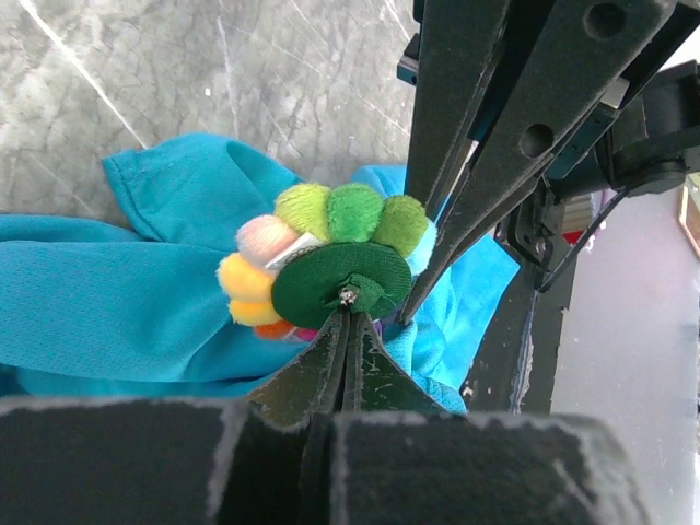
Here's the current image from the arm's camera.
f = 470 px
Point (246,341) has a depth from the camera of 21.0 centimetres.
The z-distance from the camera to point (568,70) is 10.8 centimetres.
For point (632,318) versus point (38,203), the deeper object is point (632,318).
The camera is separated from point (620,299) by 53.6 centimetres.
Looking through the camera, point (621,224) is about 56.6 centimetres away.
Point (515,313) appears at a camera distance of 40.4 centimetres.
